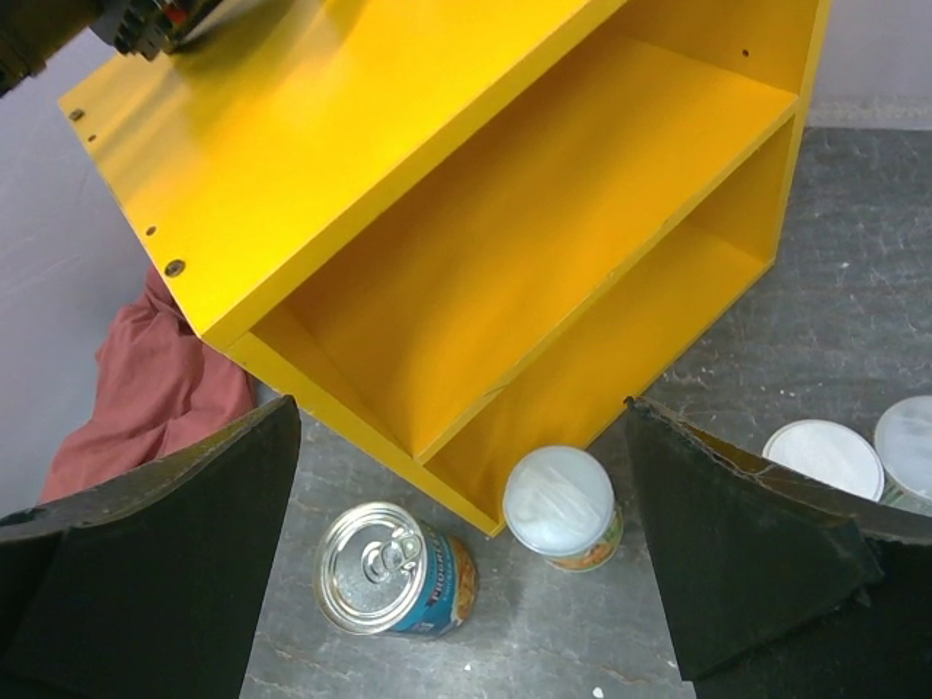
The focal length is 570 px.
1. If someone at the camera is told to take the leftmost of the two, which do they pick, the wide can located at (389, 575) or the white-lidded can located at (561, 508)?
The wide can
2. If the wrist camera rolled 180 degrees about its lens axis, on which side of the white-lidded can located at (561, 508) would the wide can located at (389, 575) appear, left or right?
Right
